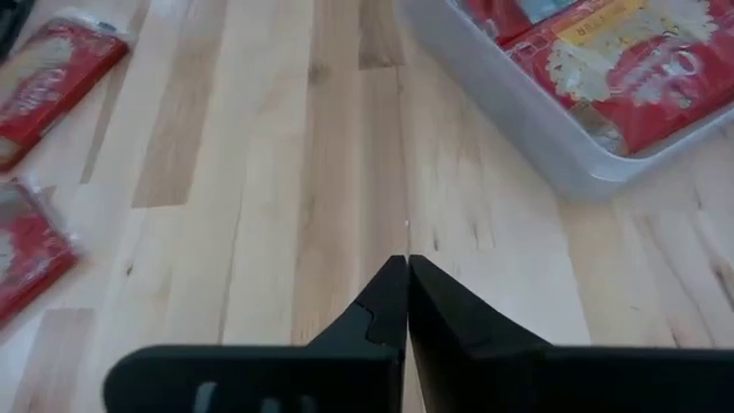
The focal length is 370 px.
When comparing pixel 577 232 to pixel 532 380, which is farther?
pixel 577 232

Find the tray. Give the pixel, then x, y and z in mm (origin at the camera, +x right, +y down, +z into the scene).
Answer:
(574, 150), at (114, -32, 204)

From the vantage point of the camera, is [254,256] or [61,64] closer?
[254,256]

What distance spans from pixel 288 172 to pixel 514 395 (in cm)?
25.4

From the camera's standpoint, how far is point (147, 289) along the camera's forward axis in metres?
0.251

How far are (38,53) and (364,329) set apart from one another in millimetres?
450

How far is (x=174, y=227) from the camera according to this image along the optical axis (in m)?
0.269

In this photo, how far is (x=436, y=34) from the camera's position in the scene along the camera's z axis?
284mm

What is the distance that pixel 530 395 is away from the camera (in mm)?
38

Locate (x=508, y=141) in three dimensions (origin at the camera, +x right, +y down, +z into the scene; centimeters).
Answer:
(10.2, -4.9, 27.0)

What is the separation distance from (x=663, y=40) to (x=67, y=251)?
407 millimetres

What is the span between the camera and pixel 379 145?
28.1 centimetres

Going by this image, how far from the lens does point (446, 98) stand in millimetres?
293

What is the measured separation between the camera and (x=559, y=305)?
21.9 centimetres

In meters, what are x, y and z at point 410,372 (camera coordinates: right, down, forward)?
(0.024, 0.094, 0.212)

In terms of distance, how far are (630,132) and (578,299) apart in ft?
0.326

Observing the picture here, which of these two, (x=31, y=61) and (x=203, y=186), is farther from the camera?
(x=31, y=61)

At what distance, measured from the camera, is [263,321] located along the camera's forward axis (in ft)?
0.766
